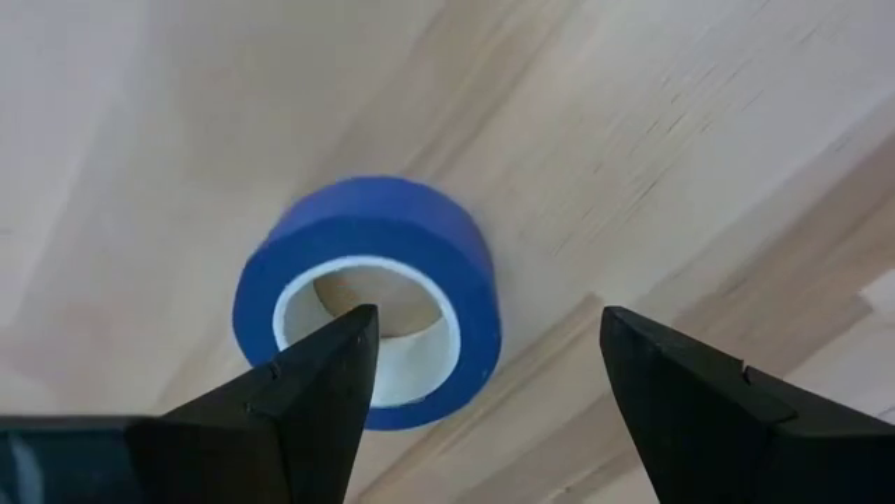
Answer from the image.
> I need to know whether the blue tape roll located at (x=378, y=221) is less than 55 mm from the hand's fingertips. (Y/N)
Y.
